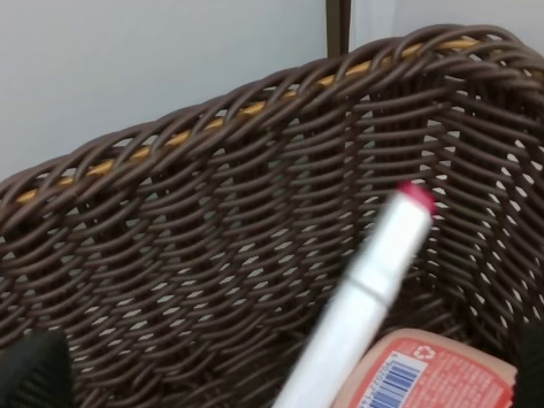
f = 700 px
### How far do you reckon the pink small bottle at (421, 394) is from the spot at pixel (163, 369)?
roughly 3.6 inches

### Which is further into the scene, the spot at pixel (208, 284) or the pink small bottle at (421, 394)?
the spot at pixel (208, 284)

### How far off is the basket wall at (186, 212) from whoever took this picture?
roughly 8.4 inches

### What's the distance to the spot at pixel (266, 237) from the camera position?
roughly 9.1 inches

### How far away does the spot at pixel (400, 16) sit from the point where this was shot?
roughly 8.5 inches

